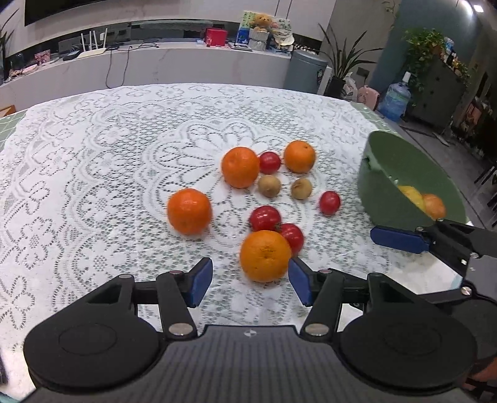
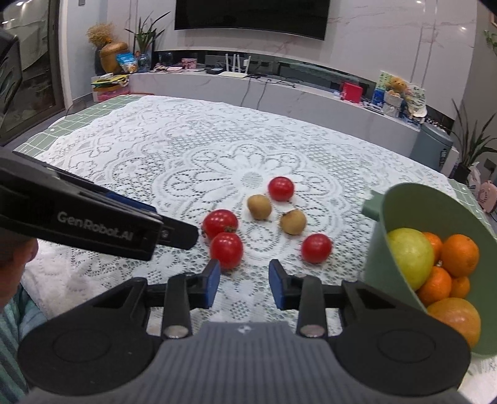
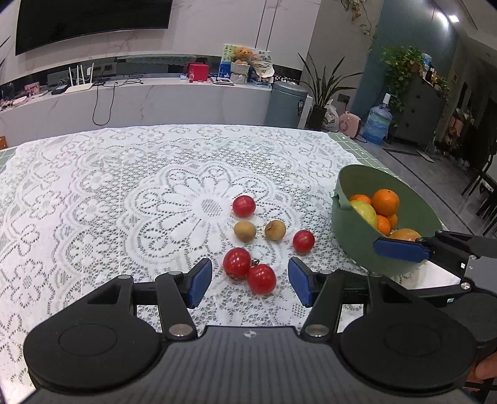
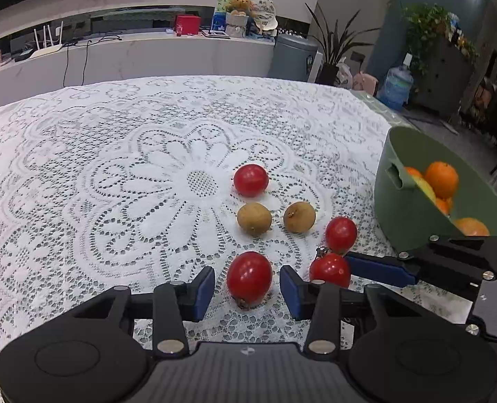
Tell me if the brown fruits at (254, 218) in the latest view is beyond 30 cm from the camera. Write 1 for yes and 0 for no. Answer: 0
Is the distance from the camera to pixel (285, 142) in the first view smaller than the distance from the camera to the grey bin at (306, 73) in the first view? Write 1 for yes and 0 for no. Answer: 1
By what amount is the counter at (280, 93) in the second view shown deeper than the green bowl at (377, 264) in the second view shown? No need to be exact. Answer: Something like 129 cm.
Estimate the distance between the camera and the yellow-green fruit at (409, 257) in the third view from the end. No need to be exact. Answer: The camera is 16 cm from the yellow-green fruit at (409, 257) in the third view from the end.
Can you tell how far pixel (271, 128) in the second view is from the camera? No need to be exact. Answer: 47 cm.
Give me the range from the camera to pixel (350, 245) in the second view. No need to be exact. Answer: It's 24 cm away.
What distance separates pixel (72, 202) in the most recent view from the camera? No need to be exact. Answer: Around 19 cm.
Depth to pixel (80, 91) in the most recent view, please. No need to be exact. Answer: Somewhere near 36 cm.
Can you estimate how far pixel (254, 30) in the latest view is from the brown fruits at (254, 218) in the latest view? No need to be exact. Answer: My estimate is 172 cm.
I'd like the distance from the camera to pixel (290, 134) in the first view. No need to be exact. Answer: It's about 40 cm away.
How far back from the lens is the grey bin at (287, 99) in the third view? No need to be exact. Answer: Its depth is about 144 cm.
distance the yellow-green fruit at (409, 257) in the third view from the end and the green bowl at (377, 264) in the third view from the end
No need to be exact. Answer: Straight line: 5 cm.
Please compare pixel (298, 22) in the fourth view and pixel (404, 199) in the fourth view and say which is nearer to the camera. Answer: The nearer one is pixel (404, 199) in the fourth view.
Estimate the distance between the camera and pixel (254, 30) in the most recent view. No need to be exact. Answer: 146 cm from the camera.
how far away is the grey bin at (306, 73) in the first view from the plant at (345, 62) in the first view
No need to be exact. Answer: About 62 cm apart.
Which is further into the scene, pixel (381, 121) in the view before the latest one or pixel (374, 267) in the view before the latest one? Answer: My answer is pixel (381, 121) in the view before the latest one.
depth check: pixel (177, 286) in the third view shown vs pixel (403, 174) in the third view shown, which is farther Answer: Farther: pixel (403, 174) in the third view shown
